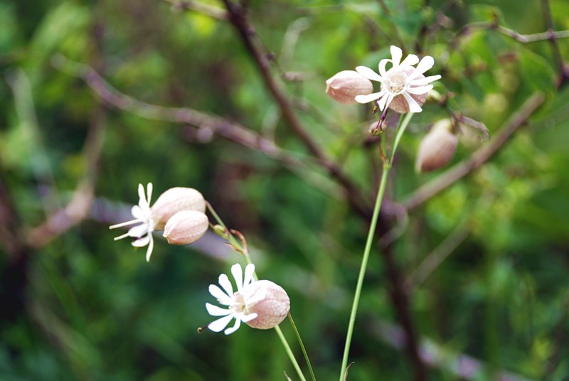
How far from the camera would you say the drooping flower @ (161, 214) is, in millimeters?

Approximately 200 mm.

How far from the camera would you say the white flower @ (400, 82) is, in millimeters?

Approximately 181 mm.

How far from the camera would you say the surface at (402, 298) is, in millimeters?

Approximately 287 mm.

